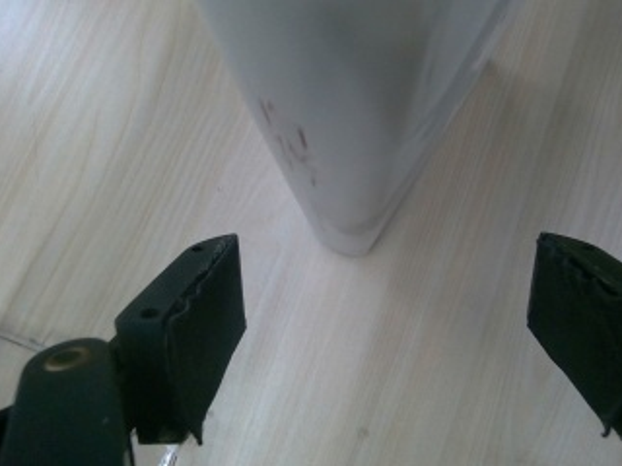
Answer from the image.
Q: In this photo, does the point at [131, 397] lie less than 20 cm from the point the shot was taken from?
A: Yes.
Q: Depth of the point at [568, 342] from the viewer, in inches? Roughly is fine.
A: 3 in.
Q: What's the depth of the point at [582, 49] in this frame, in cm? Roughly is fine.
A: 25 cm.
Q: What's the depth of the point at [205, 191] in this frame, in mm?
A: 263 mm.
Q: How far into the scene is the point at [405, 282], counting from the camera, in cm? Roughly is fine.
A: 24 cm.
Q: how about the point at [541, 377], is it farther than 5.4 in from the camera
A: Yes.
